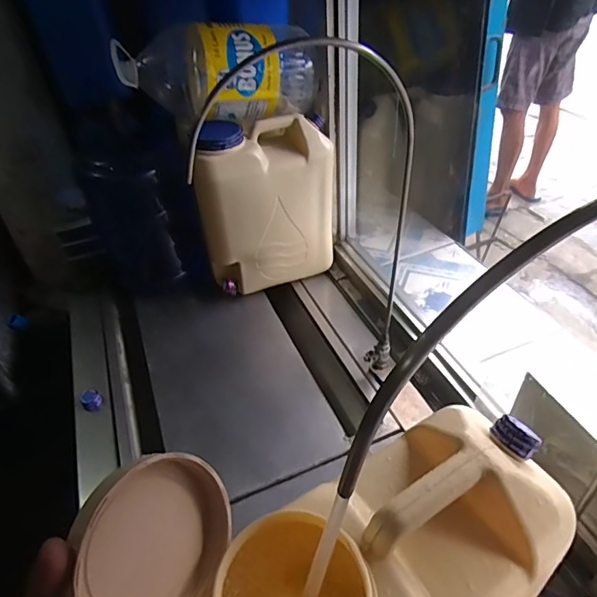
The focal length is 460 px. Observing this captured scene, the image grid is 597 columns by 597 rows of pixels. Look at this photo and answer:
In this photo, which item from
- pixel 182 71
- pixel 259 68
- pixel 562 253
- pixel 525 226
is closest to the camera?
pixel 259 68

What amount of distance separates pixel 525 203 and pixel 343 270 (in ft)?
5.254

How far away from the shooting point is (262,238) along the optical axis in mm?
1145

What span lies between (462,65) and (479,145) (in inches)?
8.96

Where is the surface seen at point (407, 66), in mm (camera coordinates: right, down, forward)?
(271, -575, 1133)

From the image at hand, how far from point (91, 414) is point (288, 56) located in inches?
36.58

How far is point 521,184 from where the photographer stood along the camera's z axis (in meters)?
2.421

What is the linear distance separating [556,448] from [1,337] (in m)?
1.409

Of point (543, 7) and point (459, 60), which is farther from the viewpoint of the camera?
point (543, 7)

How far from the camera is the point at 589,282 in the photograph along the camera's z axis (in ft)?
6.380

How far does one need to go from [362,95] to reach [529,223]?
62.94 inches

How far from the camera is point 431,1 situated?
115.6 centimetres

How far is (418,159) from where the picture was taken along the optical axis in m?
1.353

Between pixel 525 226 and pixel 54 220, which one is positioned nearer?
pixel 54 220

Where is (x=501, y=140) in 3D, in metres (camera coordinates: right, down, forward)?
(0.987, -0.768, 2.225)

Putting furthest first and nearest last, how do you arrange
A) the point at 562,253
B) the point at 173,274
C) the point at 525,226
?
1. the point at 525,226
2. the point at 562,253
3. the point at 173,274

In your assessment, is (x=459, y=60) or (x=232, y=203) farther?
(x=459, y=60)

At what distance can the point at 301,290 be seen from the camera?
1297 mm

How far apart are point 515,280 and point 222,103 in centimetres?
155.7

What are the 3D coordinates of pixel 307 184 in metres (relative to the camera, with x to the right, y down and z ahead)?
(0.022, -0.278, 1.113)

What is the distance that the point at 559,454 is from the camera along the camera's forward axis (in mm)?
704

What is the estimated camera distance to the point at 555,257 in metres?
2.097

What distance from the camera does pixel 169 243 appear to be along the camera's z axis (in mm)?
1271
